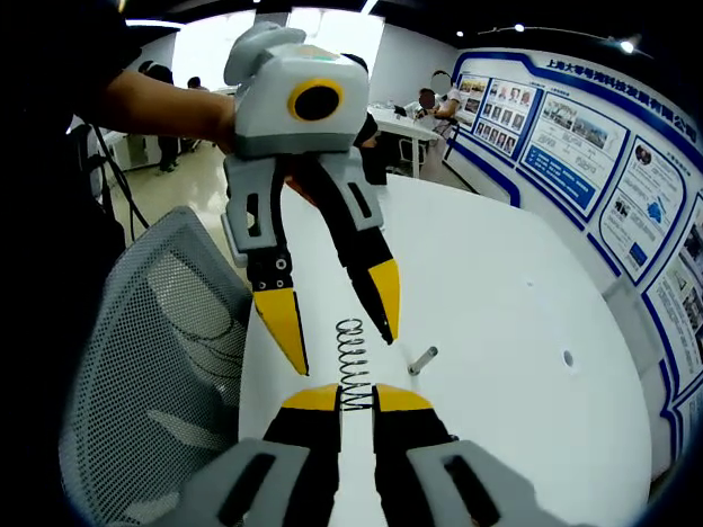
The camera sees pixel (416, 181) at a depth of 0.75 m.
The Euclidean distance from pixel (477, 169) to pixel (339, 187) measures 3.63 m.
Pixel (450, 127) is at a depth of 2.10 m.
Pixel (415, 212) lies at roughly 0.58 m from the camera.
From the viewpoint of this photo, pixel (196, 167) is 2.35 m away.
The additional distance from the camera to pixel (477, 169), beyond pixel (518, 188), is 0.78 m.
The camera sees pixel (339, 187) at a depth of 0.14 m.
